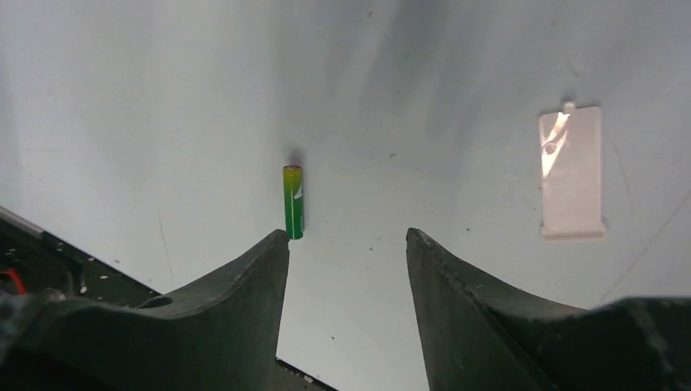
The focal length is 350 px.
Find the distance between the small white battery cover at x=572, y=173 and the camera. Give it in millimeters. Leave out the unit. 158
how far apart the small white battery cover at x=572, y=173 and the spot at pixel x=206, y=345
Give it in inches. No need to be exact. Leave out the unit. 6
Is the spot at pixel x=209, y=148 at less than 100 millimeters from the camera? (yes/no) No.
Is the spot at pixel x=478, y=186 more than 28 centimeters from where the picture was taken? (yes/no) No.
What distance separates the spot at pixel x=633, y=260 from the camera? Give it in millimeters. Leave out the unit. 164
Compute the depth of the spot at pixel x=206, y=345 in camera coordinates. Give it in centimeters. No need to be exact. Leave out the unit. 6
